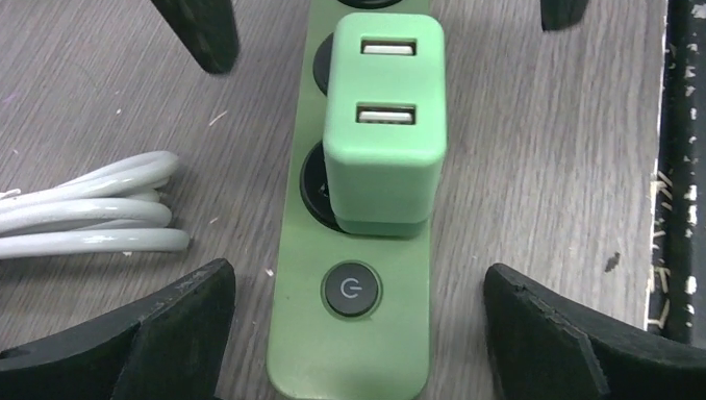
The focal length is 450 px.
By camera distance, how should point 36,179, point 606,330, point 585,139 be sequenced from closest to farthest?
point 606,330 < point 585,139 < point 36,179

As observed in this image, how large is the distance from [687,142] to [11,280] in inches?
10.53

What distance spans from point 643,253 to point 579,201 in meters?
0.03

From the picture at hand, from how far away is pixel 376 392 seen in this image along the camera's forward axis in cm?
11.7

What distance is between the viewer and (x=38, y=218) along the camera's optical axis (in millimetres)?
146

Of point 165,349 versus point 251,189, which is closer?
point 165,349

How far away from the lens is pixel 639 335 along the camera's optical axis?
8.2cm

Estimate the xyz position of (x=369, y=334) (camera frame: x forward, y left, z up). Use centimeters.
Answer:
(12.3, -0.5, -3.7)

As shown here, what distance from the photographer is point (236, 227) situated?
0.18 m

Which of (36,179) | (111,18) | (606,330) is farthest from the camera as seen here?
(111,18)

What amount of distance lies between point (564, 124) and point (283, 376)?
13.6 cm

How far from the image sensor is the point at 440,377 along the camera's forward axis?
0.465ft

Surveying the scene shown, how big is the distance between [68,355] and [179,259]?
106 millimetres

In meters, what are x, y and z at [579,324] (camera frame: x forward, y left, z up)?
(0.088, -0.046, -0.025)

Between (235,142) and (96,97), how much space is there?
0.08 m

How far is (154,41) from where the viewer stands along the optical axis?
0.23 m

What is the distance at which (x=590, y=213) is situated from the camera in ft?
0.51

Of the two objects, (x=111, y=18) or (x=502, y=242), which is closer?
(x=502, y=242)

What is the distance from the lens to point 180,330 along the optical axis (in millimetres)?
105

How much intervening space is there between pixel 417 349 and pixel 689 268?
9.8 cm

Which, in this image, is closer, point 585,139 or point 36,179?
point 585,139

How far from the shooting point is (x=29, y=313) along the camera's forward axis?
0.18 m

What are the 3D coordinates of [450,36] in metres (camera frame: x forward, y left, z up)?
(0.198, -0.043, 0.071)
